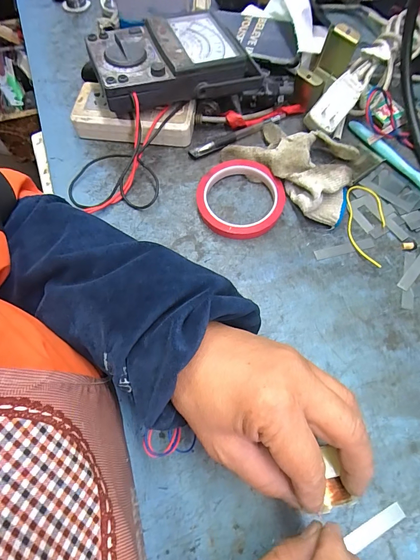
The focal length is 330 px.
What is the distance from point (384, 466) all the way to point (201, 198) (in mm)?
308

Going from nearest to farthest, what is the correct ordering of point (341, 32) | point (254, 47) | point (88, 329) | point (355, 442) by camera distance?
point (355, 442) → point (88, 329) → point (341, 32) → point (254, 47)

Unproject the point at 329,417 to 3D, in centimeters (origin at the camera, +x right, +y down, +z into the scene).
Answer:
(6.9, 8.0, 18.8)

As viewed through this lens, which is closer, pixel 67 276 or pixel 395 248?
pixel 67 276

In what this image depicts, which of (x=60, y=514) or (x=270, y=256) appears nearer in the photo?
(x=60, y=514)

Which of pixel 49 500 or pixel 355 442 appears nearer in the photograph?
pixel 49 500

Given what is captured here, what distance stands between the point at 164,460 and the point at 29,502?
0.149 metres

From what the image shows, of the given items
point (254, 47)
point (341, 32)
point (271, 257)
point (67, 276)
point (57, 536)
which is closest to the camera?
point (57, 536)

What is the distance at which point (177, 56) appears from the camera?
1.186ft

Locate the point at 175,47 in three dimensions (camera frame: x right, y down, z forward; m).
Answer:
(-0.039, -0.259, 0.363)

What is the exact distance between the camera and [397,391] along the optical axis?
29.4 centimetres

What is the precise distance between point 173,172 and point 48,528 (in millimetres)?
359

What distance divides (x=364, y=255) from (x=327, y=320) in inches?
3.41

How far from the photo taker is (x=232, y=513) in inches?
10.15

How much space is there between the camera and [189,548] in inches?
9.79

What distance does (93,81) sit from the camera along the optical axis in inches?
16.48

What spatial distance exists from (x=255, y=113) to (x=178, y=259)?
0.276 m

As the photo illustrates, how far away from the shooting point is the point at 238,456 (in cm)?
19.9

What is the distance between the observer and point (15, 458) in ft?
0.470

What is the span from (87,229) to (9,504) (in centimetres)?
20.4

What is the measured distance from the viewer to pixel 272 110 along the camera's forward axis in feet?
1.412

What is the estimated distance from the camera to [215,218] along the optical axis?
358mm

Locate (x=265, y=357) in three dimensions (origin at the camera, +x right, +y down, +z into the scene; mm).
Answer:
(34, 48, 200)
